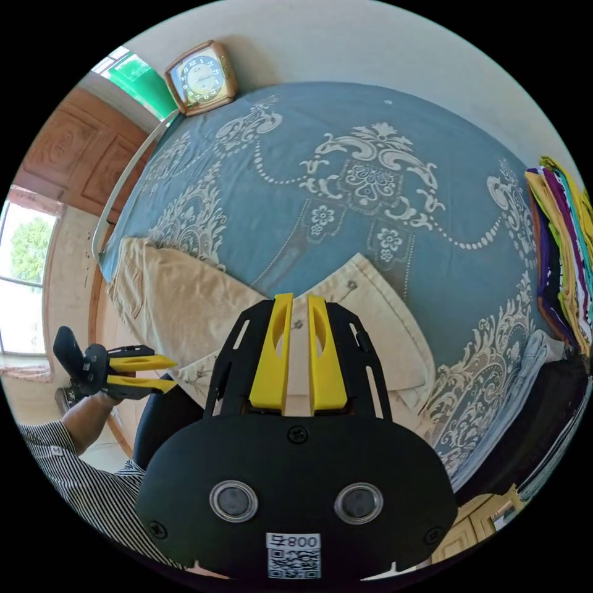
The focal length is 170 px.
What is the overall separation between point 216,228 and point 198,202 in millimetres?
157

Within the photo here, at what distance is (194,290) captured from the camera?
38.6cm

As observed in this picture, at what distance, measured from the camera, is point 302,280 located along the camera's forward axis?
0.349 m

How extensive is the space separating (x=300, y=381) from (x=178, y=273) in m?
0.409

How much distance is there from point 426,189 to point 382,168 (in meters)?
0.118

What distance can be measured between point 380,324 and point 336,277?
0.393ft

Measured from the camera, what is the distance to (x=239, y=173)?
0.419 meters

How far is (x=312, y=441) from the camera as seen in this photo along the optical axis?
0.146 ft

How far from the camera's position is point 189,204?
1.514 ft

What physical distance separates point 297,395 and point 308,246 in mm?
300

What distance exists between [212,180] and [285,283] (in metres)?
0.455

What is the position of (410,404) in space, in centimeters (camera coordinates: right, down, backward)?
(22.0, 19.5, -26.4)

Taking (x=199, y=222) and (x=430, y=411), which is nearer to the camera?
(x=430, y=411)

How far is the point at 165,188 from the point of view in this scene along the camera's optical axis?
521mm

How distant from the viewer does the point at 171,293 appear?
40.5 cm

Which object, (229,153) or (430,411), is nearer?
(430,411)

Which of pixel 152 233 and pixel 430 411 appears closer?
pixel 430 411

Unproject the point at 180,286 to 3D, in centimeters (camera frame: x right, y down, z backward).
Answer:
(-31.2, -4.7, -39.8)

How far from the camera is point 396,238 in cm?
30.4

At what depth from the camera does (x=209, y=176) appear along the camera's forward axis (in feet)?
1.485

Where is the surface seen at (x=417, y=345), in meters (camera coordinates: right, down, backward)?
(0.225, 0.078, -0.276)
